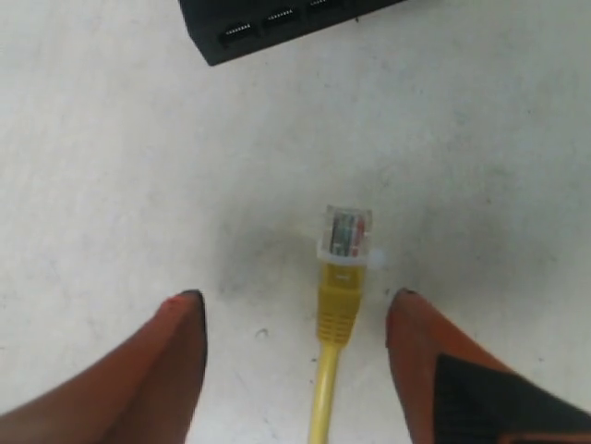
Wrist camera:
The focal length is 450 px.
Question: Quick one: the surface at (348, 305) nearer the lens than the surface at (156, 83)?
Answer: yes

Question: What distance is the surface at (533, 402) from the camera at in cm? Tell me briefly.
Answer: The surface at (533, 402) sits about 7.0 cm away.

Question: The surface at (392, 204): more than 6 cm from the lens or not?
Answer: yes

